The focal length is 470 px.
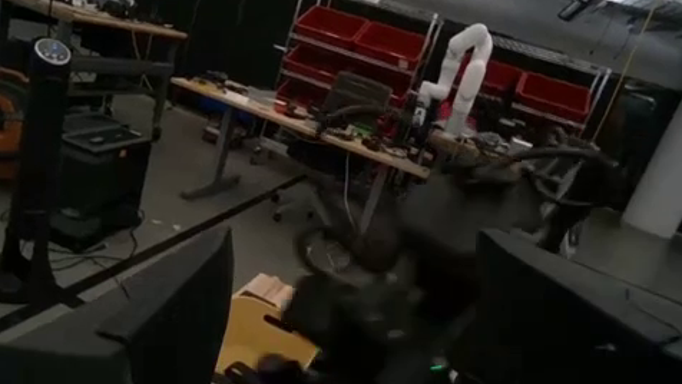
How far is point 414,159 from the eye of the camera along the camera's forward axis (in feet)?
9.485

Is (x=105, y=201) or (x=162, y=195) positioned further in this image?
(x=162, y=195)

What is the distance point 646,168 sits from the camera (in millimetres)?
4935

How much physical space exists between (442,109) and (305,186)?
166.3cm

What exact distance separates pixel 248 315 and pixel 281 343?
0.060 meters

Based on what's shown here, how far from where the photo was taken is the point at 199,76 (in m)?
3.326

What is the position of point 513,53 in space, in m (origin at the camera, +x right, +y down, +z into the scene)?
(1.500, -1.209, 4.060)

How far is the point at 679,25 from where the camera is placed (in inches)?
177.22

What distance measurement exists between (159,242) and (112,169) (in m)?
0.504

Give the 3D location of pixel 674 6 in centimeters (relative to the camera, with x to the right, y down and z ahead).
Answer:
(288.4, -161.2, 406.2)

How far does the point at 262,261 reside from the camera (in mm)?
2737

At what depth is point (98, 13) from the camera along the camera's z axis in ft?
10.775

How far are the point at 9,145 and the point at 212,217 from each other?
1223mm

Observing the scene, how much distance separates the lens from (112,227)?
245.0 cm

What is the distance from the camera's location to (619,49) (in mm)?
4663

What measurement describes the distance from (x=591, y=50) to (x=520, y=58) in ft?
3.729

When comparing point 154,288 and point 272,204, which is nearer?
point 154,288

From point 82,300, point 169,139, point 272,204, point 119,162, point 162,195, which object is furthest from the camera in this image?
point 169,139

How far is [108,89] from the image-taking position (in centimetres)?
348.5

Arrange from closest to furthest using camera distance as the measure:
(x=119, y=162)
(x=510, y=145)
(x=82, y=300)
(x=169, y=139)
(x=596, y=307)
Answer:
(x=596, y=307) < (x=82, y=300) < (x=119, y=162) < (x=510, y=145) < (x=169, y=139)

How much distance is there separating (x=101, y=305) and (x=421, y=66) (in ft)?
12.171

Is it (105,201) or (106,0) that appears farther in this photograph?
(106,0)

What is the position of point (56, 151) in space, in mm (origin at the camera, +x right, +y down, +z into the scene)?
(-1064, -152, 1667)
